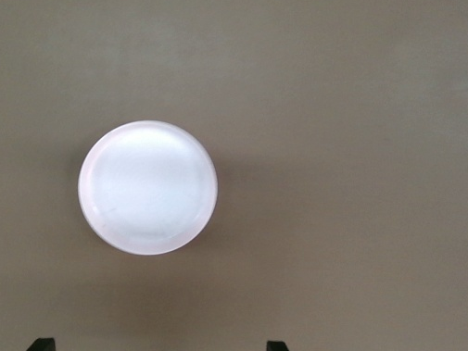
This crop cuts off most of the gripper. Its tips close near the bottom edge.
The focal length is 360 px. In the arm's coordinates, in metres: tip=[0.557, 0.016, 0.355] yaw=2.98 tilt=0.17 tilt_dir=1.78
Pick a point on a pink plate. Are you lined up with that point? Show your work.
Pink plate: pixel (147, 188)
Spot straight below the gripper: (161, 192)
Gap right in the picture ~ -0.017 m
Gap up in the picture ~ 0.006 m
Picture right, in the arm's axes = (cos(yaw), sin(yaw)) = (cos(2.98), sin(2.98)) = (-0.987, 0.161)
Picture up, in the arm's axes = (-sin(yaw), cos(yaw)) = (-0.161, -0.987)
Move = gap right * picture right + gap up * picture up = -0.017 * (-0.987, 0.161) + 0.006 * (-0.161, -0.987) = (0.016, -0.009) m
Target = tip + move = (0.557, 0.016) + (0.016, -0.009) = (0.573, 0.007) m
Distance to move = sqrt(0.016**2 + (-0.009)**2) = 0.018 m
Lined up (within 0.02 m)? 0.018 < 0.02, so yes
